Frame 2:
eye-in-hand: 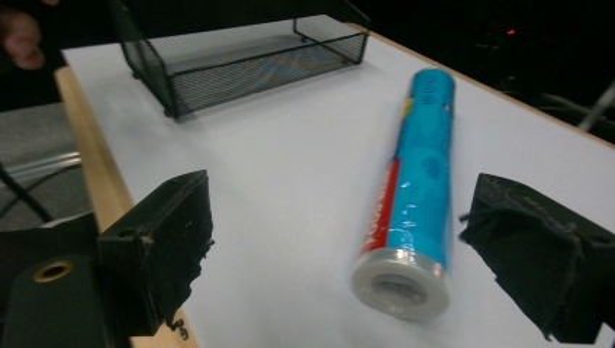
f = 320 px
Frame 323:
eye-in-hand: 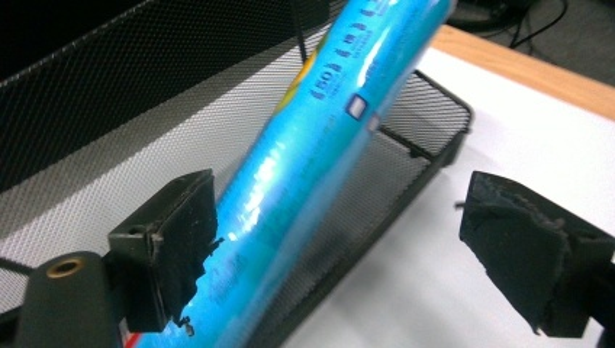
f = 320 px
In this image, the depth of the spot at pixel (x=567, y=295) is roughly 2.5 inches.
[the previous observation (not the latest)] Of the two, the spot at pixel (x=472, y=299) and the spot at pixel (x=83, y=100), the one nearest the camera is the spot at pixel (x=472, y=299).
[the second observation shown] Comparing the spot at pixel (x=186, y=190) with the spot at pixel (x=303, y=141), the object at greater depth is the spot at pixel (x=303, y=141).
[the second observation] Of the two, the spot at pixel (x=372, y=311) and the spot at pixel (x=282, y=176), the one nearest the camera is the spot at pixel (x=282, y=176).
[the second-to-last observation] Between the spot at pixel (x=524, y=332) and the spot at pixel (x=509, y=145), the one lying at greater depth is the spot at pixel (x=509, y=145).
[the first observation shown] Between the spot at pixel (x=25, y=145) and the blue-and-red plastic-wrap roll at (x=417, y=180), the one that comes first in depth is the blue-and-red plastic-wrap roll at (x=417, y=180).
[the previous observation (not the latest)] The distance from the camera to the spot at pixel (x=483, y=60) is 68.0 inches.
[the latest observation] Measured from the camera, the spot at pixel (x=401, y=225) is 9.9 inches away.
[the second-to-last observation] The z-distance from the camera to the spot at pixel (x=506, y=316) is 8.8 inches.
